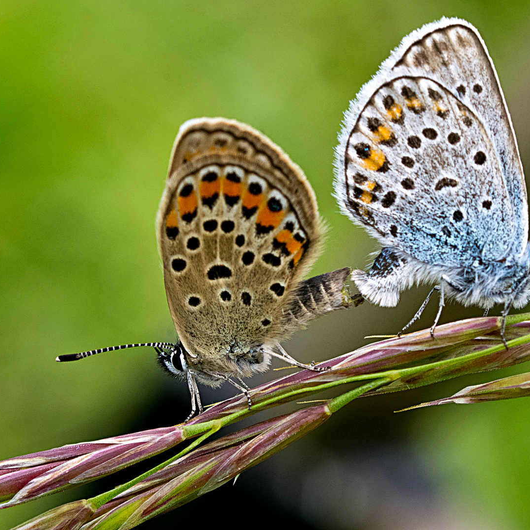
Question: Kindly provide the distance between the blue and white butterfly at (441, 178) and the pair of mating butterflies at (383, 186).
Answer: The distance of the blue and white butterfly at (441, 178) from the pair of mating butterflies at (383, 186) is about 0.003 metres.

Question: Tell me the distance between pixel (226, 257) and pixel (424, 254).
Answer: The straight-line distance between pixel (226, 257) and pixel (424, 254) is 0.011 metres.

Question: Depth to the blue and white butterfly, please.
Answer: The blue and white butterfly sits 0.037 metres from the camera.

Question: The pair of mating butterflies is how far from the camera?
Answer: Along the camera's viewing axis, the pair of mating butterflies is 0.038 metres out.

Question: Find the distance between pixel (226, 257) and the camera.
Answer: Pixel (226, 257) appears at a camera distance of 0.036 metres.

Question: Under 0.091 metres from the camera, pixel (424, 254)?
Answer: yes

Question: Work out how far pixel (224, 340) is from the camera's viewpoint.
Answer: The image puts pixel (224, 340) at a depth of 0.038 metres.

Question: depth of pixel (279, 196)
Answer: From the lens, pixel (279, 196) is about 0.035 metres away.

